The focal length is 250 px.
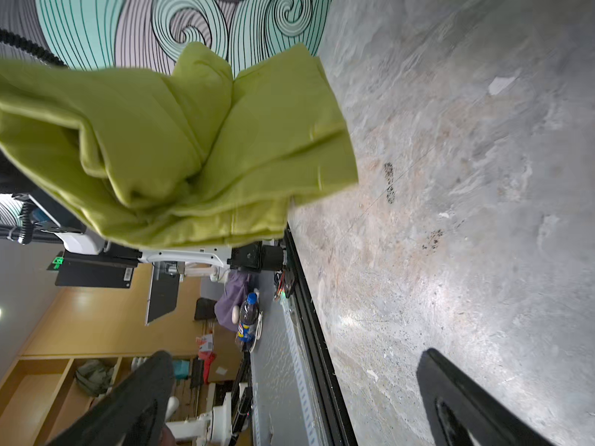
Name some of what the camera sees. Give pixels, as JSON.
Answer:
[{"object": "pants", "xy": [176, 146]}]

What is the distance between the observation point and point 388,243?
0.316 metres

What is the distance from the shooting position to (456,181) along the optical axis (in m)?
0.244

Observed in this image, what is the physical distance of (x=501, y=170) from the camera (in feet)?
0.687

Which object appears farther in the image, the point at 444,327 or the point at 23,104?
the point at 444,327

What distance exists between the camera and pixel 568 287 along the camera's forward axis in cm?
16.6

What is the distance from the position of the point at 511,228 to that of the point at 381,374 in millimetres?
204

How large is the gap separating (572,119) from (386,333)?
0.240m

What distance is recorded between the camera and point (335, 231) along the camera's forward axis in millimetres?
441

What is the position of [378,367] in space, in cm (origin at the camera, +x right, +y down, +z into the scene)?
(9.8, 16.3, 30.9)

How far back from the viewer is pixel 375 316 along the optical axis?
1.064ft

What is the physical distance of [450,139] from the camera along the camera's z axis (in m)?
0.256

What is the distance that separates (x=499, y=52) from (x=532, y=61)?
1.31 inches

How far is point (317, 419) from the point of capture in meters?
0.410

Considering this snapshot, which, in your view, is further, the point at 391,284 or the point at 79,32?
the point at 79,32

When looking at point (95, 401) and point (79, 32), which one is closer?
point (79, 32)

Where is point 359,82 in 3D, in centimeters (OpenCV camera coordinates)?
(10.6, -22.6, 43.3)

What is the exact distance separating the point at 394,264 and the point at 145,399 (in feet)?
0.913
